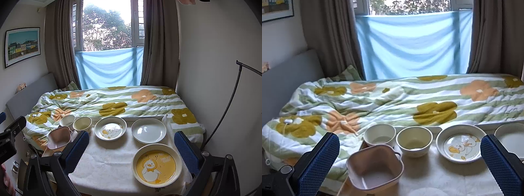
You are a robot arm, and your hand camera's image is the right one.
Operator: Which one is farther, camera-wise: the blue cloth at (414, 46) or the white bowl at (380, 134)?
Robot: the blue cloth
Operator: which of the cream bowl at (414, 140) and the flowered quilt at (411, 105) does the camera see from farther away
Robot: the flowered quilt
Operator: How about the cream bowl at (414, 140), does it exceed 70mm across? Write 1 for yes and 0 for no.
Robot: 1
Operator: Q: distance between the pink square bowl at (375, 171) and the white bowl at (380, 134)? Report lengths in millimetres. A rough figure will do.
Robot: 167mm
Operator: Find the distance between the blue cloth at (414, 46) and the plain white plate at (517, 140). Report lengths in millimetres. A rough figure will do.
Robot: 1271mm
